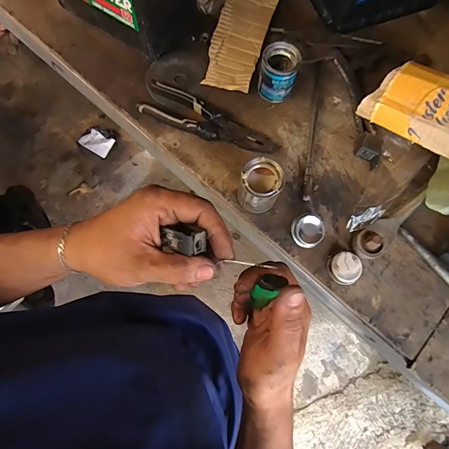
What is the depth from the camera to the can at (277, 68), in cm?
48.2
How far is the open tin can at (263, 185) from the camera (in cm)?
43.2
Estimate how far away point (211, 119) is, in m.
0.469
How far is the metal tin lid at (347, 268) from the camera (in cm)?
43.3
